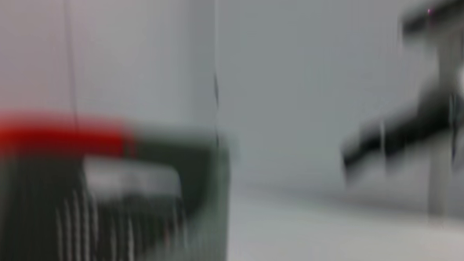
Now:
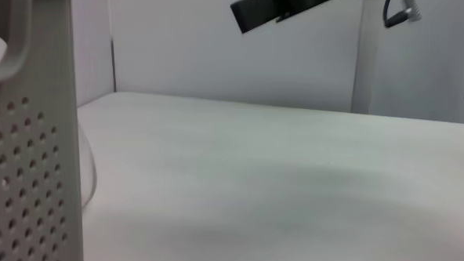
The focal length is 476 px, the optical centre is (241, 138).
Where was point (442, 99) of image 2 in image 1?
out of view
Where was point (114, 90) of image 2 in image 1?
hidden
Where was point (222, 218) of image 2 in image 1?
out of view
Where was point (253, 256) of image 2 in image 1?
out of view
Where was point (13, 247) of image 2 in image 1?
out of view
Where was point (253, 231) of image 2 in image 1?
out of view
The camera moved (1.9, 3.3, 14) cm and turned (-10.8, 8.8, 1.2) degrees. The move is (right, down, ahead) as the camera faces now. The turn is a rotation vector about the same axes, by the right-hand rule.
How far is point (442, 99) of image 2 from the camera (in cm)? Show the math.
In image 1: out of view, so can't triangulate
Depth by eye ≈ 78.1 cm
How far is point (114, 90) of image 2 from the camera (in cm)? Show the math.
In image 1: hidden, so can't triangulate
Depth by eye ≈ 81.8 cm
